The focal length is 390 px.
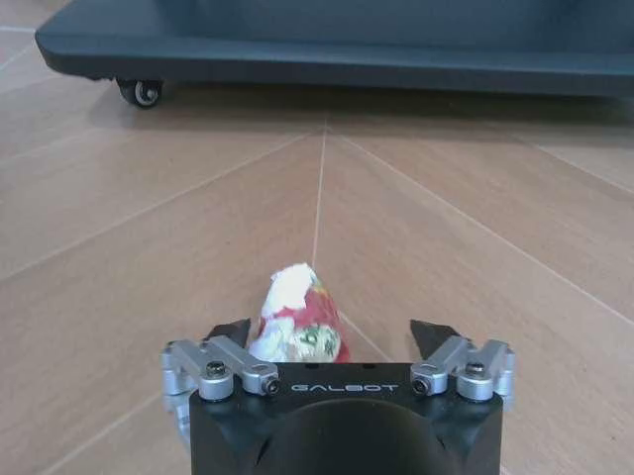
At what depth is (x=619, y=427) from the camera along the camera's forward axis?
0.195 metres

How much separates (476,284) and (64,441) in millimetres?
250

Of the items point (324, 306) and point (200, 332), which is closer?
point (324, 306)

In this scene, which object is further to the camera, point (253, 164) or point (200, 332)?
point (253, 164)

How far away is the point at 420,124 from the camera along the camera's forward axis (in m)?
0.409

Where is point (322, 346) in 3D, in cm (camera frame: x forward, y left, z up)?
(19.0, -0.5, -5.2)

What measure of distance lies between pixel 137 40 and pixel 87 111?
0.142m

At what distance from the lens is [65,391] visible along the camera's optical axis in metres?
0.202

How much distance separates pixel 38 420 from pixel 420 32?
395 mm

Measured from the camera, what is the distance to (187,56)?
0.310 m

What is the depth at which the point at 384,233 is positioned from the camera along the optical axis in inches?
11.50

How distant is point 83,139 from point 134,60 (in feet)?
0.364

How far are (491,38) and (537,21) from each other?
0.235 feet

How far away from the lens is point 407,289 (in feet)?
0.838

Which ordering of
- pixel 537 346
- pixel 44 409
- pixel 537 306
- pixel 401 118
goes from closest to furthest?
pixel 44 409
pixel 537 346
pixel 537 306
pixel 401 118

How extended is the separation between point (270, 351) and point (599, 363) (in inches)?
7.39

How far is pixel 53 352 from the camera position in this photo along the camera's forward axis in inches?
8.55

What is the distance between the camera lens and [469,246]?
284 mm

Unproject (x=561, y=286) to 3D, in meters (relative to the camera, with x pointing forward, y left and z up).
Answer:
(0.259, -0.168, -0.031)

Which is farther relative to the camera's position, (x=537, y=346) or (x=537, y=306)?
(x=537, y=306)

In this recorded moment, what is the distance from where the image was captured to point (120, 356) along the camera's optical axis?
0.216m

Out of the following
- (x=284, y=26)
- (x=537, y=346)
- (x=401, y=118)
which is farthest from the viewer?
(x=401, y=118)

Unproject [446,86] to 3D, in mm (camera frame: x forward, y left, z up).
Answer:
(322, -112, 129)
